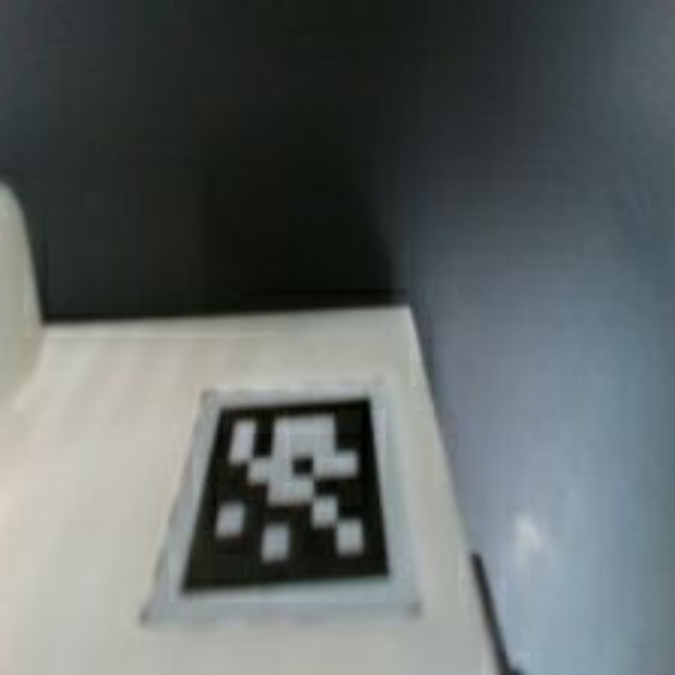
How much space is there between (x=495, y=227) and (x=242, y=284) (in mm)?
41

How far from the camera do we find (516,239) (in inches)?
2.95

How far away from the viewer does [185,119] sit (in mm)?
72

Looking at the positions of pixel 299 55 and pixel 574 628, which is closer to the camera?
pixel 299 55

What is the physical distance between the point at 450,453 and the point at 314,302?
2.9 cm

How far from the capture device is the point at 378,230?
75 mm

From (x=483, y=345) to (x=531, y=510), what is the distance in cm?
2.2

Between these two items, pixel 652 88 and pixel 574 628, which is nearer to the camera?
pixel 652 88

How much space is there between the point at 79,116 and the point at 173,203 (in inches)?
0.59

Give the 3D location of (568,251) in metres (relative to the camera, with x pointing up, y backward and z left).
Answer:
(0.007, -0.075, -0.035)

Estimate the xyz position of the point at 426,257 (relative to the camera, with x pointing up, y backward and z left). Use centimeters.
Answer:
(0.7, -7.6, -1.3)

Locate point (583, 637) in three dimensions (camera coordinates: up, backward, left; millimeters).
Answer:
(-33, -93, -47)

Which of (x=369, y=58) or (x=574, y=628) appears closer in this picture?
(x=369, y=58)

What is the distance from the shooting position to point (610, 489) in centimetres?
8.5

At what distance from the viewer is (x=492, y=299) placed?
0.077m

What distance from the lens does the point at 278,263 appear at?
77 millimetres

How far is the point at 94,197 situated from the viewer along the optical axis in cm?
7.5

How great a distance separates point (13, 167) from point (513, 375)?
8.2 cm

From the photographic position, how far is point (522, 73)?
6.9 cm

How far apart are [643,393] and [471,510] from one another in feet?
0.100

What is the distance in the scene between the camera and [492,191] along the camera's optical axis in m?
0.073
